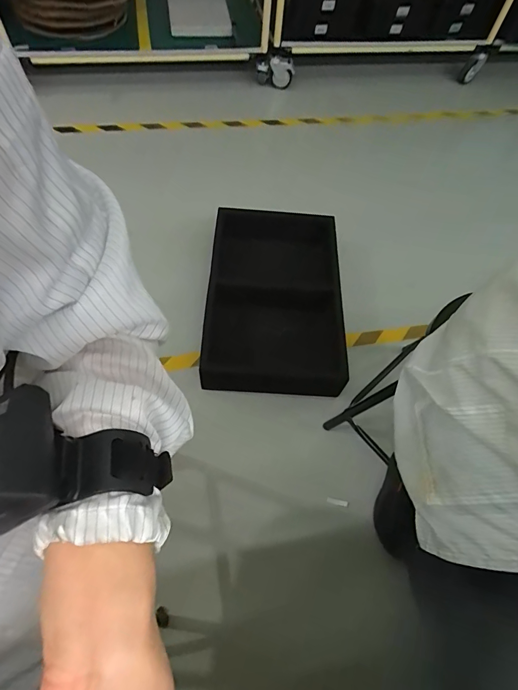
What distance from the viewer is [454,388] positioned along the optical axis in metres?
0.481

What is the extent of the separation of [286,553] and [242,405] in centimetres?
35.6

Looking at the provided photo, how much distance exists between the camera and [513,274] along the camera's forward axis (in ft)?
1.452

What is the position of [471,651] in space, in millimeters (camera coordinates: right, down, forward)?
(381, 550, 692)

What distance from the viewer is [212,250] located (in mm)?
1207

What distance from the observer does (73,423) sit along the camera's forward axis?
227 millimetres

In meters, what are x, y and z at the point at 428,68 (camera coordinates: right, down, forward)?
(0.802, -1.312, 1.830)

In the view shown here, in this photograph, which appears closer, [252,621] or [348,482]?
[252,621]

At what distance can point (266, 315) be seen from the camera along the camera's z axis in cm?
110.9

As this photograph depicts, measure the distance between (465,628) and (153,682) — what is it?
802mm

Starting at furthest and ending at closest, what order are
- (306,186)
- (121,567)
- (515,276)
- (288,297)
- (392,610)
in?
(306,186), (288,297), (392,610), (515,276), (121,567)

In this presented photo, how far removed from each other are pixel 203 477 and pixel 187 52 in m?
1.510

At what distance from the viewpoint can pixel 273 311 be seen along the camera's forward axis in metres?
1.102

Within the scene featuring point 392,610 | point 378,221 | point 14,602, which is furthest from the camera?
point 378,221

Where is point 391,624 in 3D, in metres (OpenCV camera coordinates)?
(0.262, 0.555, 0.765)

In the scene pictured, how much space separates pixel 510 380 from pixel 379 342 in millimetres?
809

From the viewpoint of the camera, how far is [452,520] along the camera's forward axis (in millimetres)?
463

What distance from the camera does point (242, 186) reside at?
1.678 metres

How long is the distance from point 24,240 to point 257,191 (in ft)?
5.448

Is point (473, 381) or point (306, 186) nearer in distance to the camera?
point (473, 381)

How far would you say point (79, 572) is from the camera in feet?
0.609

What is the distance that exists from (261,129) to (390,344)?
1.001 m

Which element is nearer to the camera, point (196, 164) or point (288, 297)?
point (288, 297)
